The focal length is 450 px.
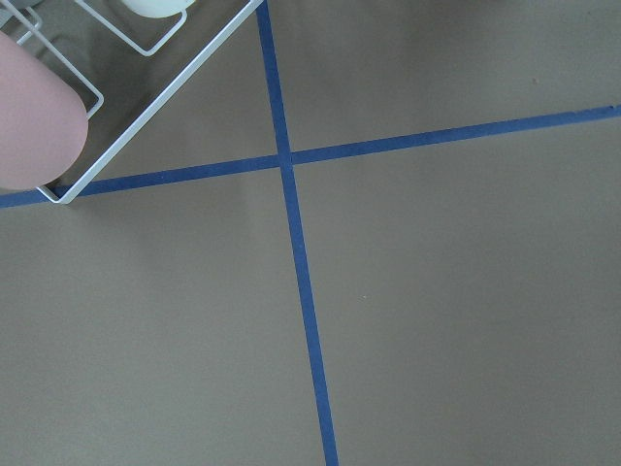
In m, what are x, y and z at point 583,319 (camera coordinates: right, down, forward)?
(0.219, 0.068, 0.361)

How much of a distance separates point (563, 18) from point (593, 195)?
14.2 centimetres

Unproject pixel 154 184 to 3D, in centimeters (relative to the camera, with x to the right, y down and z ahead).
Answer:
(-12.0, -3.9, 34.6)

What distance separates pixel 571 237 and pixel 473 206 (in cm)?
8.4

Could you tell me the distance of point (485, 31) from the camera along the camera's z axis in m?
0.354

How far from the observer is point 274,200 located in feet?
1.147

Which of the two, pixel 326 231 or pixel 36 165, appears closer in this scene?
pixel 36 165

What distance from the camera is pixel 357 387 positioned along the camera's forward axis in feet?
1.164

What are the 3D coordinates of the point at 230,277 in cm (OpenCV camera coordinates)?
(-6.2, 3.2, 34.9)

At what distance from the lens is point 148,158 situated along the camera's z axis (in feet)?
1.132

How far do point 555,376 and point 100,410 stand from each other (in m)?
0.359

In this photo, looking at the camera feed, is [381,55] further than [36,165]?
Yes

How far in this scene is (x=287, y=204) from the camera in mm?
350

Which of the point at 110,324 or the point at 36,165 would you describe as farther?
the point at 110,324

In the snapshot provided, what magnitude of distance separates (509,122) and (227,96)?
0.222m

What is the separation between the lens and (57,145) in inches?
10.51

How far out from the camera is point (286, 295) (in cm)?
35.1

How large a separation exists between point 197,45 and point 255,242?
0.515 ft

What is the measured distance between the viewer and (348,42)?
0.350 meters

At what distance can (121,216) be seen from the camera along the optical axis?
345 mm

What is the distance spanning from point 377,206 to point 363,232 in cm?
2.3
